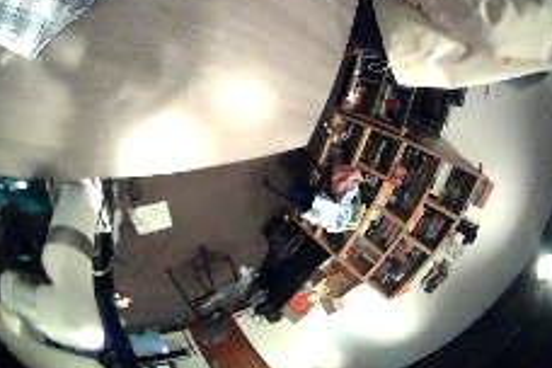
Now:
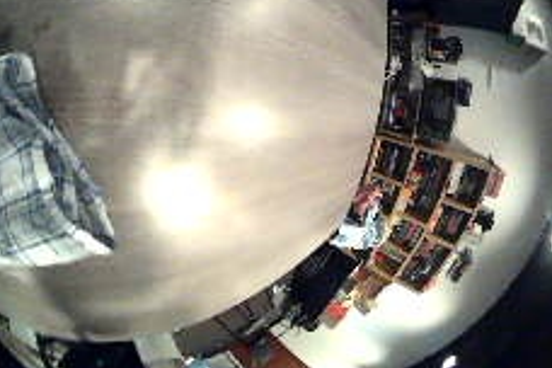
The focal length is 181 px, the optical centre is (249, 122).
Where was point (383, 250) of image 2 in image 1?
[357, 246]
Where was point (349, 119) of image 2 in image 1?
[307, 13]
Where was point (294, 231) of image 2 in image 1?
[242, 91]
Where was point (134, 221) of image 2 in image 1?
out of view
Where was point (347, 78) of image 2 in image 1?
out of view
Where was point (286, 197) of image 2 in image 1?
[235, 37]
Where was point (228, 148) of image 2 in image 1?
out of view
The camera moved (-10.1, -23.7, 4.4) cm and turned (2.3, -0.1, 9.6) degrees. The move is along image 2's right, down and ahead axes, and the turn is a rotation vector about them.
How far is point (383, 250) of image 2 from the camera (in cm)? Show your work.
Same point in image 1: (357, 246)
Lens distortion: too large to triangulate
Depth by eye ≈ 150.1 cm
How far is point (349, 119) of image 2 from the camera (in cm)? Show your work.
Same point in image 1: (307, 13)
Lens distortion: too large to triangulate
Depth by eye ≈ 31.7 cm
